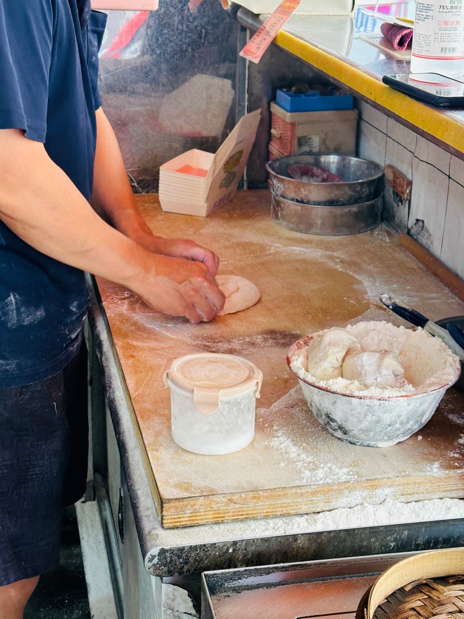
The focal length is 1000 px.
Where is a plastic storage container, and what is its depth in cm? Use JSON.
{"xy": [213, 402], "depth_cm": 128.0}
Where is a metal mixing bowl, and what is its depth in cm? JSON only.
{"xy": [327, 192], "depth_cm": 191.2}
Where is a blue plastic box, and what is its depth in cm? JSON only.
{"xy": [312, 101], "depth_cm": 211.4}
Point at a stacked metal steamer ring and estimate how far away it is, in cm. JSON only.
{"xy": [327, 196], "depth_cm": 192.0}
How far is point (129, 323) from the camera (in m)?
1.62
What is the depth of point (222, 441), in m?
1.31
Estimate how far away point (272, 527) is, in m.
1.26
